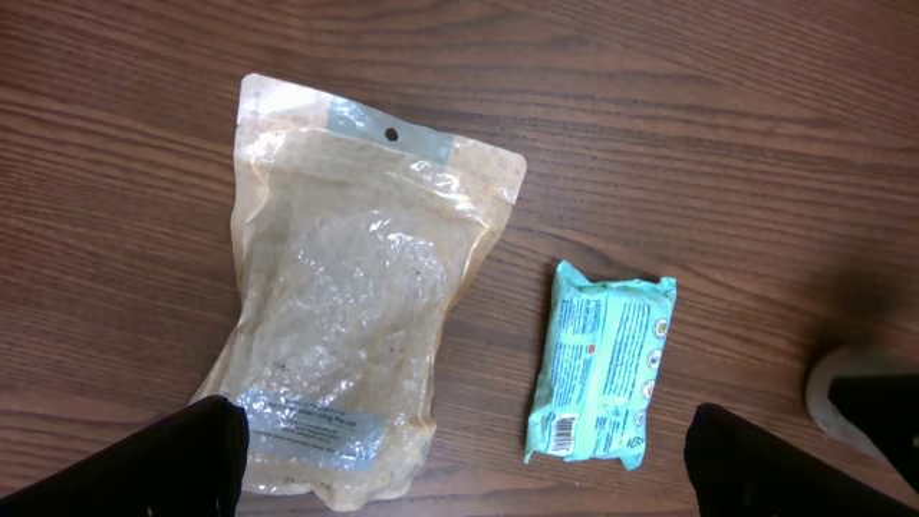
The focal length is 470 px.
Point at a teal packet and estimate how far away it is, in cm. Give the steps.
Position in the image: (610, 315)
Edge pixels: (584, 459), (616, 282)
Size in pixels = sqrt((616 - 584)**2 + (459 - 282)**2) = 180 px
Actual size ~ 11.5 cm
Distance = focal length * actual size / size in pixels = 470 * 11.5 / 180 = 30.0 cm
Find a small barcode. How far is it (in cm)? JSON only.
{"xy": [563, 432], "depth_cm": 28.8}
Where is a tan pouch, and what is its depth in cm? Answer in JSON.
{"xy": [378, 196], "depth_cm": 25.0}
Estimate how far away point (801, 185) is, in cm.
31.6
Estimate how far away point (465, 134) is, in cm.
28.3
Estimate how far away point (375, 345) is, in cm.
25.2
